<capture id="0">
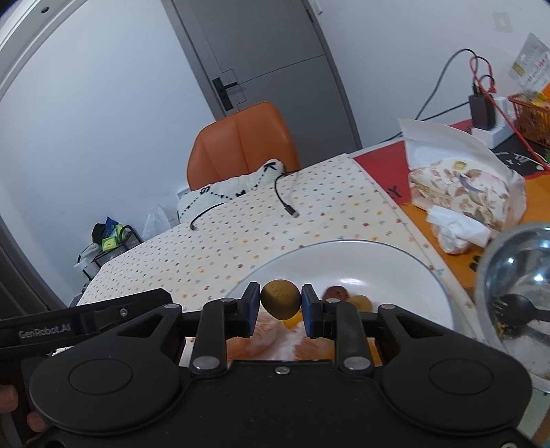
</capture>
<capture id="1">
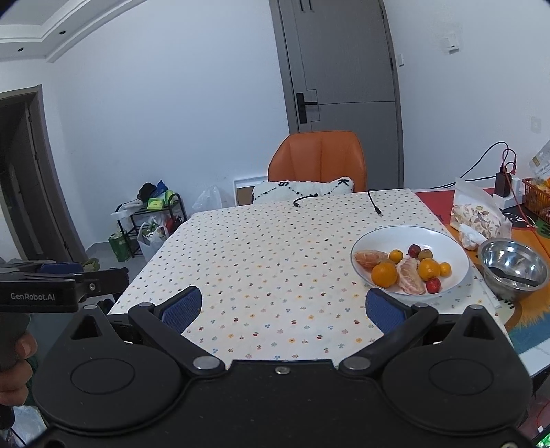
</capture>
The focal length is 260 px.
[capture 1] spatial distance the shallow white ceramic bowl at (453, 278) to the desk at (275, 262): 33.1 cm.
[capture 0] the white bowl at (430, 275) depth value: 17.3 cm.
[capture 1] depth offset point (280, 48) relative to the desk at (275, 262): 106.3 cm.
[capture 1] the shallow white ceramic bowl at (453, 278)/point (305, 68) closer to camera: The shallow white ceramic bowl at (453, 278).
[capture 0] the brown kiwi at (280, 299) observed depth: 12.9 cm.
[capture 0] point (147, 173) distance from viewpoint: 167.0 cm.
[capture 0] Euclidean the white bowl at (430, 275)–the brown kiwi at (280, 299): 12.3 cm.
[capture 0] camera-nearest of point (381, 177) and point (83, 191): Point (381, 177).
